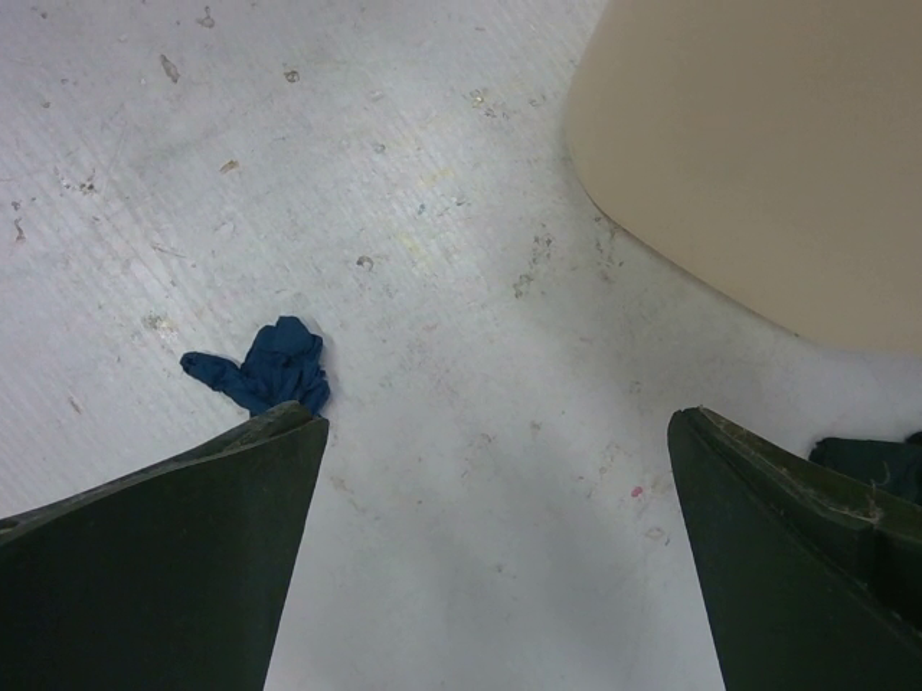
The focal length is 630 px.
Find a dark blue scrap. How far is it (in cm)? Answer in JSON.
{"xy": [267, 367], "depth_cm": 23.3}
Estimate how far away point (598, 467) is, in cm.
26.5
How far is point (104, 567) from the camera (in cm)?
7.0
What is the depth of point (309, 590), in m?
0.25
